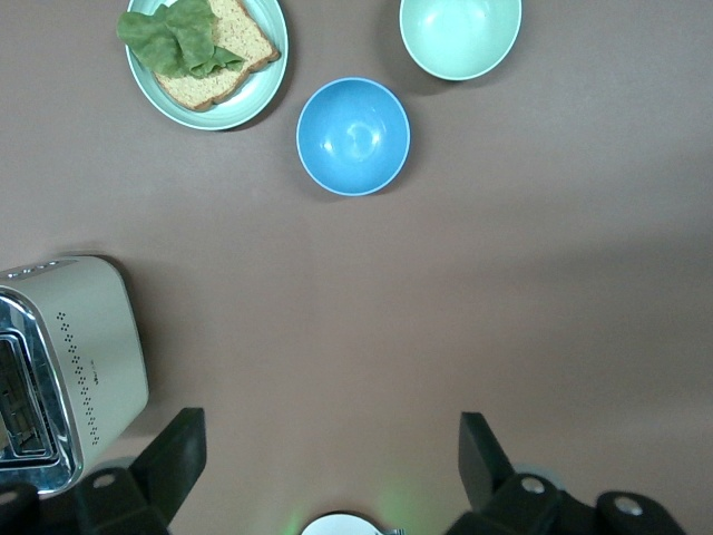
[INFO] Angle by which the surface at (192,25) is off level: 21 deg
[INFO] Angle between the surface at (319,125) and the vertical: 45 deg
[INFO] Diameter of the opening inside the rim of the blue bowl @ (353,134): 12.4 centimeters
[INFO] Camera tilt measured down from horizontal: 77 deg
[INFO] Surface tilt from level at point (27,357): 4 deg
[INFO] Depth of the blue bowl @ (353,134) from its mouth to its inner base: 4.1 centimeters
